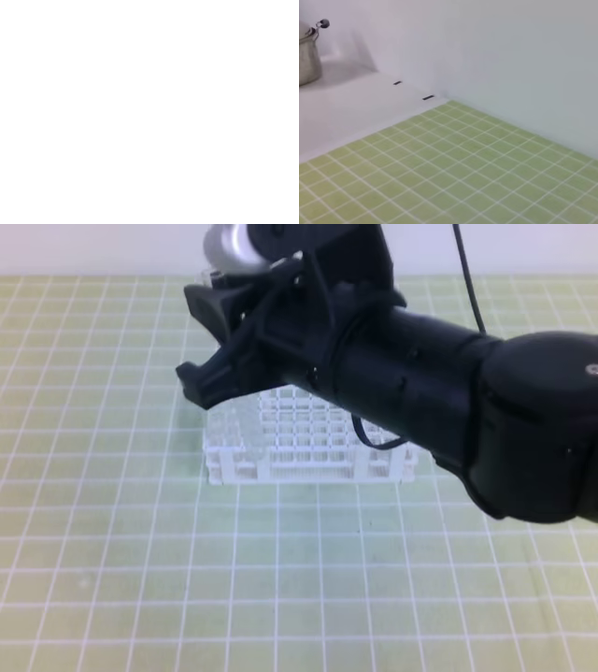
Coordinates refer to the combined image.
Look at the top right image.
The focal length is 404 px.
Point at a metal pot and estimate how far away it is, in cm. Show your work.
Pixel: (299, 52)
Edges: (307, 25), (307, 83)
Size in the image = 83 − 25 = 58 px
Physical size ≈ 16.9 cm
Depth = focal length × physical size ÷ size in the image = 404 × 16.9 ÷ 58 = 117.7 cm
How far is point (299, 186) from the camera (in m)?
0.72
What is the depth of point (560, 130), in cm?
81.1
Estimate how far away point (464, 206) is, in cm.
66.5
